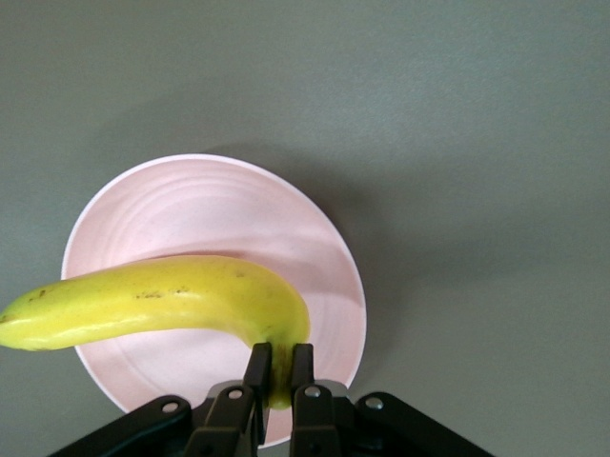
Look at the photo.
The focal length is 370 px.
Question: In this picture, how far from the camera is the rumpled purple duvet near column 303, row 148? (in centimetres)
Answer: No rumpled purple duvet in view.

Question: Where in the image do you see a banana, and how far from the camera (in centimetres)?
Answer: column 161, row 302, 18.5 centimetres

Question: Determine the distance from the point at column 315, row 326 to the pink plate near column 210, row 210. (in centimetres)
Answer: 10.1 centimetres.

